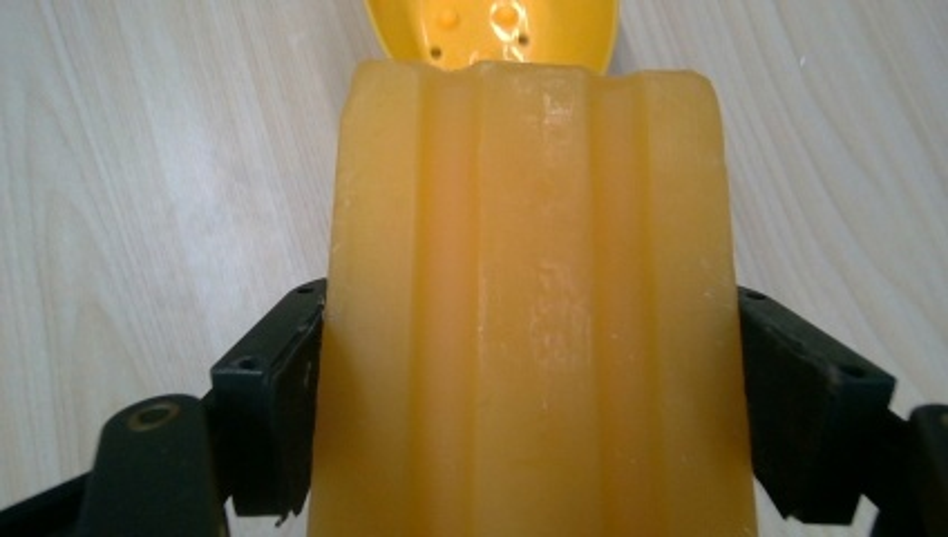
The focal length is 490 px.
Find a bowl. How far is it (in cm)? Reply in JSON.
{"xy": [493, 27], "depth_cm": 19.1}
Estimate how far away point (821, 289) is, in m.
0.196
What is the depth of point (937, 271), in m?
0.201
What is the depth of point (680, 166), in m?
0.082
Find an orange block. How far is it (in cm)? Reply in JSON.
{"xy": [526, 303], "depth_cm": 7.7}
